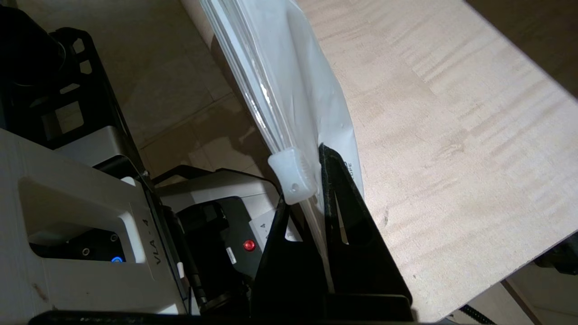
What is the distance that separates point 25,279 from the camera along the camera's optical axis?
16.9cm

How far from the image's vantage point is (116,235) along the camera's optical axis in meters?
0.375

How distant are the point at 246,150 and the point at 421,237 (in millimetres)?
921

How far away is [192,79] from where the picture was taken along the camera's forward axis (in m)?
1.223

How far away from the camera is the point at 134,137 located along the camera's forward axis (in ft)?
3.867

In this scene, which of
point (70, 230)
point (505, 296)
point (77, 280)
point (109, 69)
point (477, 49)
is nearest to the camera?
point (77, 280)

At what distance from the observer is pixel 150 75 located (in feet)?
4.155

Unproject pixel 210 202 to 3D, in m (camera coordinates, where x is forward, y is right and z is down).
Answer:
(0.768, -0.215, 0.108)

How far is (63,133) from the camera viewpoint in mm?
423

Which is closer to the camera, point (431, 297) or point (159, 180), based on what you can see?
point (431, 297)

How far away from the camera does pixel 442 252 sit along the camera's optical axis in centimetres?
19.3

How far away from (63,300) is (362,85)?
0.265 m

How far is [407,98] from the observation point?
0.761 feet

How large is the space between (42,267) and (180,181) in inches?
25.88

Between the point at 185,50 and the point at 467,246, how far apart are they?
4.442ft

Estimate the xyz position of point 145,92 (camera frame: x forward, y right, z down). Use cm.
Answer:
(124.2, -62.8, -29.5)

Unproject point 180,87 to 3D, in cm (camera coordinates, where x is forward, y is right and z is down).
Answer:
(121.8, -46.8, -31.0)

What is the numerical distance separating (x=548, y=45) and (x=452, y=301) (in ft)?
0.713

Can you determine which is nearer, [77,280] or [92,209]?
[77,280]

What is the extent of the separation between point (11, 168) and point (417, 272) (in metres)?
0.286

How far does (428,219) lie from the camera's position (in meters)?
0.200

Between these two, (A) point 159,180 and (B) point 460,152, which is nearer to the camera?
(B) point 460,152

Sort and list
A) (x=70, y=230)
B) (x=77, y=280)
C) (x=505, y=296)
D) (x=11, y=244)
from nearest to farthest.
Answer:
(x=11, y=244) → (x=77, y=280) → (x=70, y=230) → (x=505, y=296)
